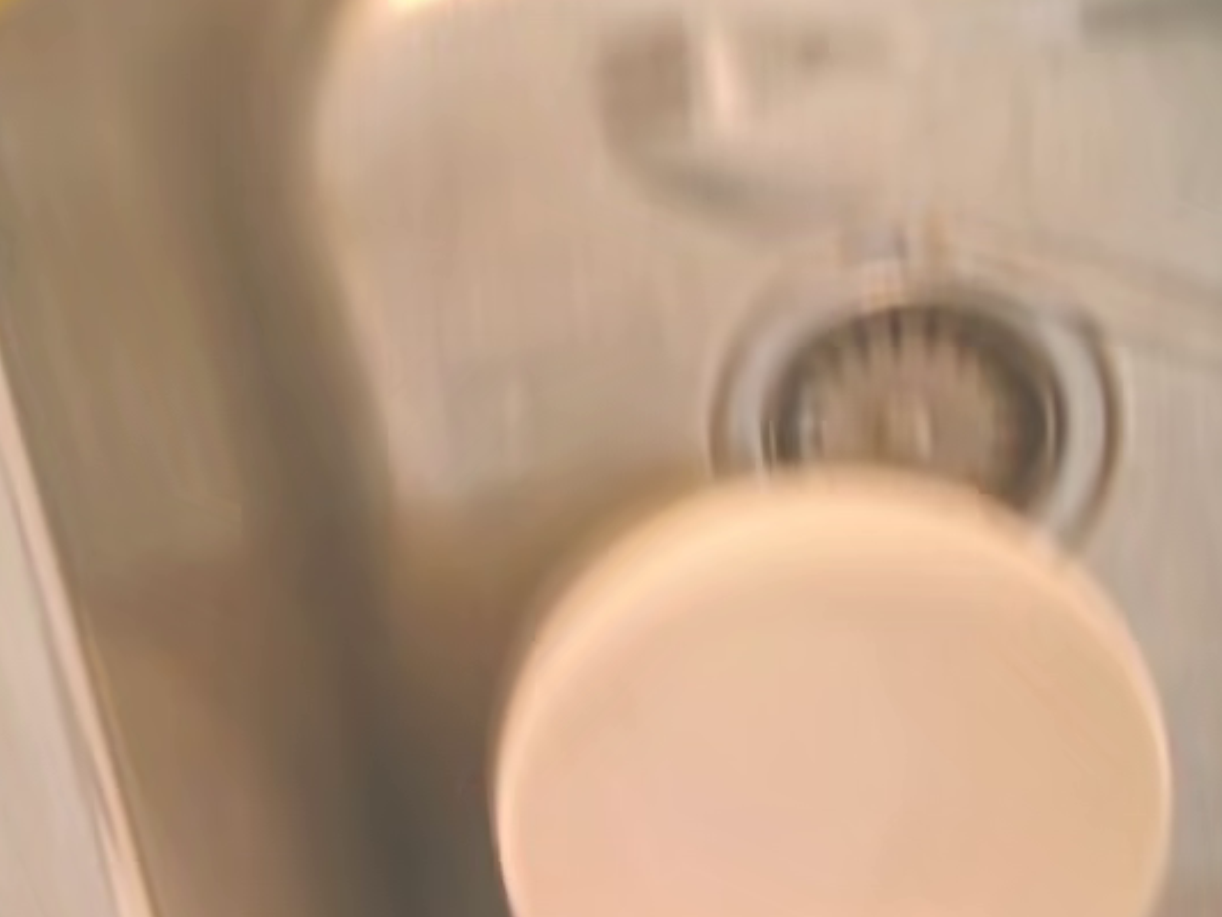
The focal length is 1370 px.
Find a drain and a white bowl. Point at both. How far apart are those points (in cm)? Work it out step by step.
Drain: at (926, 401), depth ≈ 38.7 cm
White bowl: at (834, 745), depth ≈ 30.5 cm
Gap across the image ≈ 9.1 cm
Depth gap = 38.7 - 30.5 = 8.2 cm
Distance = sqrt(gap across the image^2 + depth gap^2) = sqrt(9.1^2 + 8.2^2) = 12.2 cm
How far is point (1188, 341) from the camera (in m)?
0.387
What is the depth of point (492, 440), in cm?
38.6
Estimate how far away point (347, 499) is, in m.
0.380
